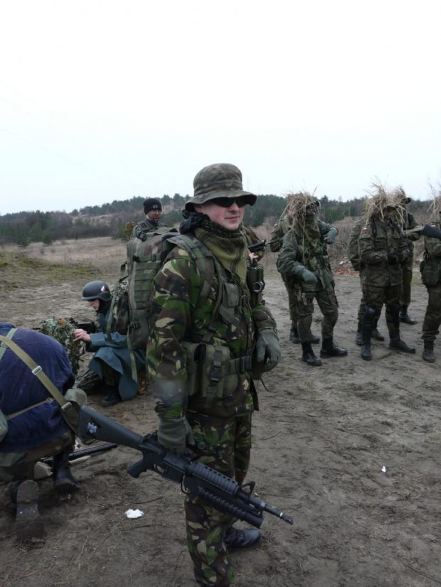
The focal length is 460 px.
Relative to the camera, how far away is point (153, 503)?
3152 millimetres

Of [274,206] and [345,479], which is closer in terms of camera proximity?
[345,479]

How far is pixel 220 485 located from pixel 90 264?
15.5 meters

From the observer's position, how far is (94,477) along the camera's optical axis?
346 cm

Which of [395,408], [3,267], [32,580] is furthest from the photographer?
[3,267]

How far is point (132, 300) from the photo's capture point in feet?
9.91

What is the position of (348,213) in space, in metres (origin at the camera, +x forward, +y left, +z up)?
(24.67, -6.89, 4.30)

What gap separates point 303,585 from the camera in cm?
247

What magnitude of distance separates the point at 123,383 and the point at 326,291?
274 centimetres

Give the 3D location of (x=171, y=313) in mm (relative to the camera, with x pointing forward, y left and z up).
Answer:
(2115, 228, -90)

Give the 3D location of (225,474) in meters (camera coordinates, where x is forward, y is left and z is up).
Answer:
(2.38, -0.02, -0.94)

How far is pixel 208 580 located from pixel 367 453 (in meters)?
2.00

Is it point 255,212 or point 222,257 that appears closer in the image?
point 222,257

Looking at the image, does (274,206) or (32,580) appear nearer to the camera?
(32,580)

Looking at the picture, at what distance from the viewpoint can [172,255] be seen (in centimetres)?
220

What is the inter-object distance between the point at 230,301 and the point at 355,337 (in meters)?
5.27

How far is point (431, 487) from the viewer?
3289mm

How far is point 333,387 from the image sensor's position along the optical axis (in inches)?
203

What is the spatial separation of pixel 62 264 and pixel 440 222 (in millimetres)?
12973

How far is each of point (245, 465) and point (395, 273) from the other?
403cm

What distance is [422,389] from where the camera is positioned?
5.00 m

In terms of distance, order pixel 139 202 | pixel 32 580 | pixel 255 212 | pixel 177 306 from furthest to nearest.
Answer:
pixel 139 202
pixel 255 212
pixel 32 580
pixel 177 306

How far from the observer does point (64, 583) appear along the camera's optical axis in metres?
2.50
